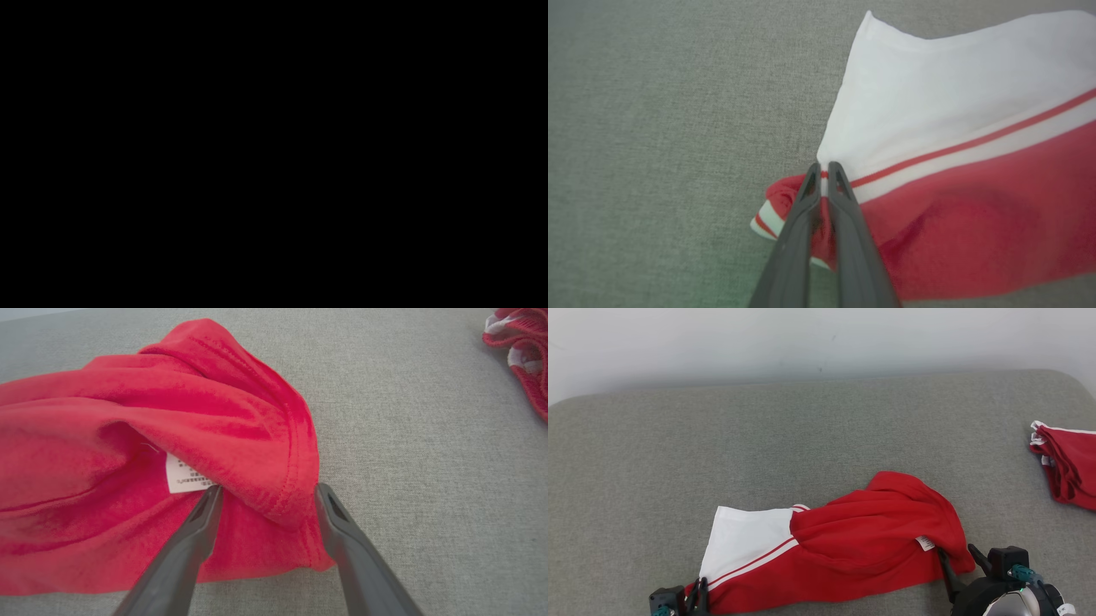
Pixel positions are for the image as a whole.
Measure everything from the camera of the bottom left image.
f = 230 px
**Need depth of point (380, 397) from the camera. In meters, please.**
Approximately 0.183 m

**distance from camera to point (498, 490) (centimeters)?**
Approximately 13.8 cm

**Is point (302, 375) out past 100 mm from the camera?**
Yes

